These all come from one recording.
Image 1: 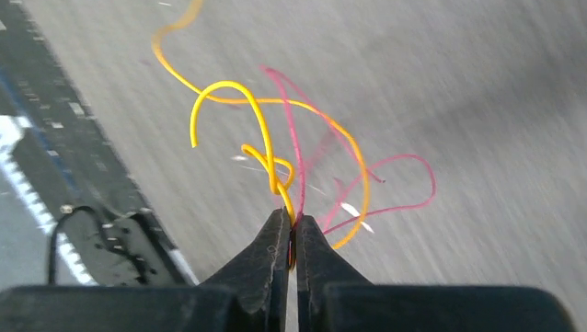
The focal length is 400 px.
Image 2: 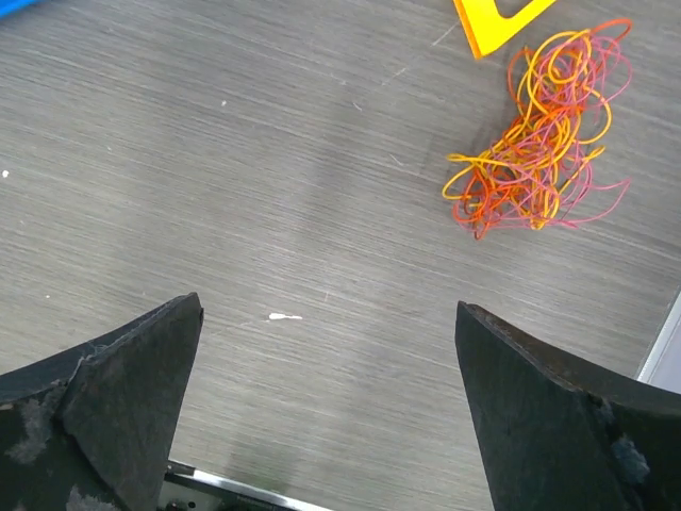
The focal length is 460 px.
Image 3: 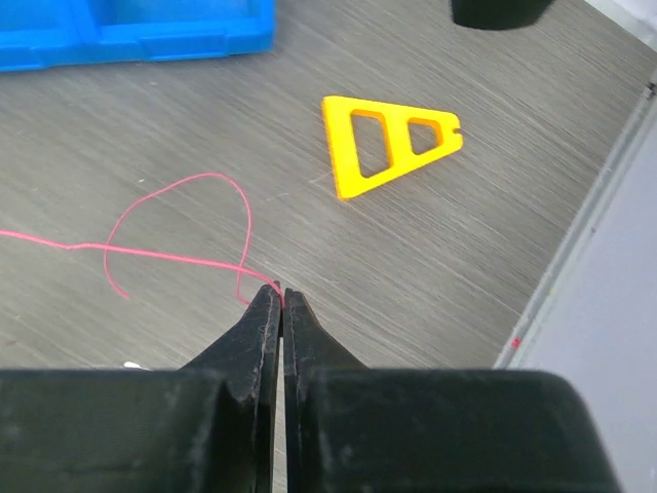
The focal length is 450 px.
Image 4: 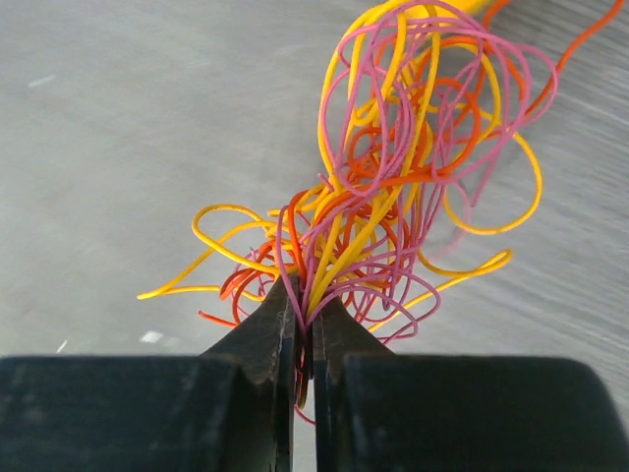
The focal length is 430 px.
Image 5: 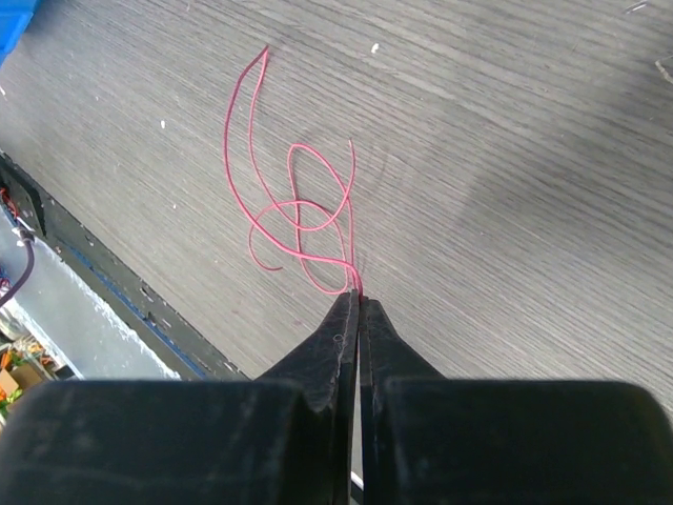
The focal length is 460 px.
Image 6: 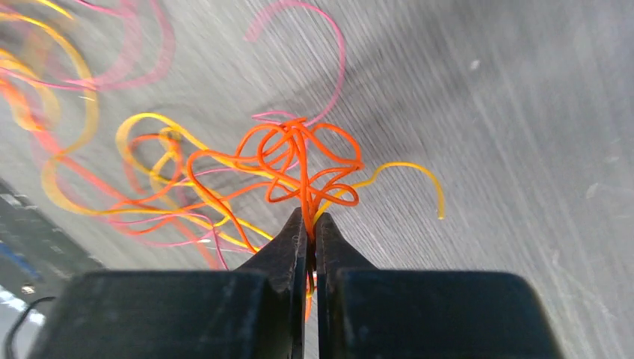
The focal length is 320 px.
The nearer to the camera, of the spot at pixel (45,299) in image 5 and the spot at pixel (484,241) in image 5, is the spot at pixel (484,241) in image 5.
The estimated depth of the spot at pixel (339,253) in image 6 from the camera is nine centimetres.
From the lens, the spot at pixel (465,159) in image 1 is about twenty-three centimetres away.
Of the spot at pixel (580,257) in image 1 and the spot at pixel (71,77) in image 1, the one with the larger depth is the spot at pixel (71,77) in image 1.
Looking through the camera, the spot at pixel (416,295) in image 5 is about twenty-one centimetres away.
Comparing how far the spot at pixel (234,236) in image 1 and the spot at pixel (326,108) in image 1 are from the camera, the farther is the spot at pixel (234,236) in image 1.
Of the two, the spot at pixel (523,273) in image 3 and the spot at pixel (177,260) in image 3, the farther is the spot at pixel (523,273) in image 3.
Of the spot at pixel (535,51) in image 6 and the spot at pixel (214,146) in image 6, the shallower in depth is the spot at pixel (535,51) in image 6.
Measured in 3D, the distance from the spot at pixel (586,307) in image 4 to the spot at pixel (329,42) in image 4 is seventeen centimetres.
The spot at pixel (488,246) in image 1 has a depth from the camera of twenty-four centimetres.
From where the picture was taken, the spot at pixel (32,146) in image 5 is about forty-eight centimetres away.
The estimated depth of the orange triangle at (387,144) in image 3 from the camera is forty-three centimetres.
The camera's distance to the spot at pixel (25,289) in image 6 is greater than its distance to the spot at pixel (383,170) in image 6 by ten centimetres.
